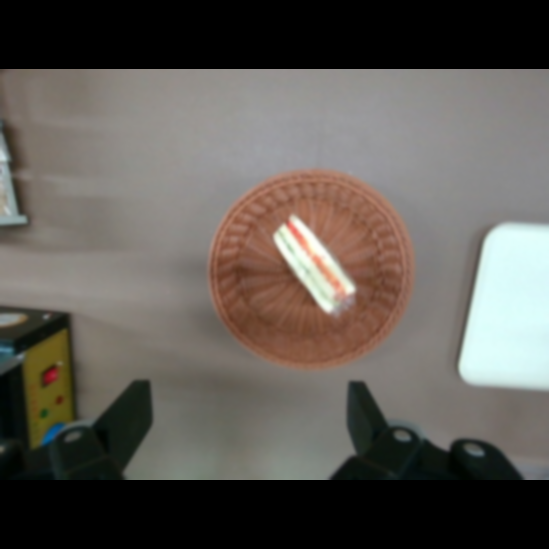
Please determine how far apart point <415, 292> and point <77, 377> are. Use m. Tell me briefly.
0.603 m or so.
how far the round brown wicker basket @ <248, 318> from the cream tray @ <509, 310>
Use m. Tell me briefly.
Roughly 0.418 m in a straight line.
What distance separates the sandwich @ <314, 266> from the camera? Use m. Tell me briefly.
About 0.430 m.
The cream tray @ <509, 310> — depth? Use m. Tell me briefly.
Estimated at 0.528 m.
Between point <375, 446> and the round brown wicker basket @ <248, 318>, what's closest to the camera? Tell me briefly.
It looks like point <375, 446> is nearer.
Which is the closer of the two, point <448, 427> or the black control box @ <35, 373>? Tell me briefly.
That's the black control box @ <35, 373>.
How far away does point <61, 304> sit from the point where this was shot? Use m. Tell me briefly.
Roughly 0.561 m from the viewpoint.
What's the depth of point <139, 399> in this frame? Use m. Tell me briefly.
0.135 m or so.
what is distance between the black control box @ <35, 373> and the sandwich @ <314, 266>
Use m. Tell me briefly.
I get 0.435 m.
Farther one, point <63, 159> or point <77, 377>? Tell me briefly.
I'd go with point <77, 377>.
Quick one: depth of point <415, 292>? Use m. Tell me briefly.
0.532 m, roughly.
